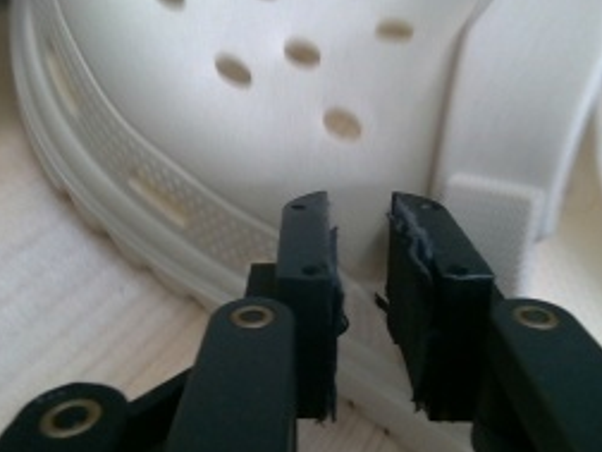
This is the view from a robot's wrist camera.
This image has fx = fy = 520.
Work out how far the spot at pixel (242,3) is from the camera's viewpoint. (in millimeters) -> 105 mm
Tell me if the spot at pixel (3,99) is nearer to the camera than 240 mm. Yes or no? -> Yes
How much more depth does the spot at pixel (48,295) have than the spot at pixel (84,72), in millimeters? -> 23 mm
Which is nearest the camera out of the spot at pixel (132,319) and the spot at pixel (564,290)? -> The spot at pixel (132,319)
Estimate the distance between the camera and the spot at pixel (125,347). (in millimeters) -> 149 mm
